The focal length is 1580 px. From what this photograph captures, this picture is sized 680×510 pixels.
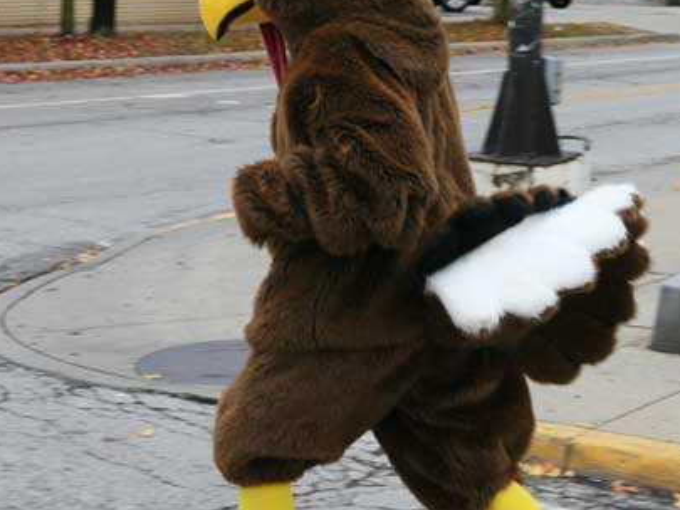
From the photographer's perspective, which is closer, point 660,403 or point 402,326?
point 402,326

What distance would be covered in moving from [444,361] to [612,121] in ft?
42.7

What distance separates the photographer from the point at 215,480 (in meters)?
5.37

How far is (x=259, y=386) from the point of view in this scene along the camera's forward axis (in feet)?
11.2

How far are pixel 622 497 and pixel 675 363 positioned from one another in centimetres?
150

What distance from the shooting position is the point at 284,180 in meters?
3.22

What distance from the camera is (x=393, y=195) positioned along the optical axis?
3.18m

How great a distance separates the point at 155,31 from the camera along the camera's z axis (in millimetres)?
26916

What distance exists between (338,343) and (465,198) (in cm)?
48

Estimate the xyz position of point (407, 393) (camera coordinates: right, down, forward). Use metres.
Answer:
(0.15, 0.31, 3.54)

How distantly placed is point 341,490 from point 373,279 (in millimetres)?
2055

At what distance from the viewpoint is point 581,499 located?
208 inches

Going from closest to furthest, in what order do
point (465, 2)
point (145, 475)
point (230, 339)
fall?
point (145, 475), point (230, 339), point (465, 2)

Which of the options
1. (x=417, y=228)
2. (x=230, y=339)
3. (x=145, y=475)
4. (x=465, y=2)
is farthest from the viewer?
(x=465, y=2)

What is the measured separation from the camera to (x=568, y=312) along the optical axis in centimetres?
375

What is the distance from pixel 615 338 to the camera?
3.79 meters

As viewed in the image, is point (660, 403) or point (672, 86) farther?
point (672, 86)

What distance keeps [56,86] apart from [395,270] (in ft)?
51.6

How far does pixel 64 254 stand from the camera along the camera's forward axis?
364 inches

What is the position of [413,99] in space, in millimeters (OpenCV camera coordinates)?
(155, -325, 3306)

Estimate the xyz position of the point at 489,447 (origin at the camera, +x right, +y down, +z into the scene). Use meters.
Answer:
(0.34, 0.44, 3.60)

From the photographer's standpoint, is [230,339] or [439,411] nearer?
[439,411]

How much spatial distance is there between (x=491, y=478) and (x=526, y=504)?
146 millimetres
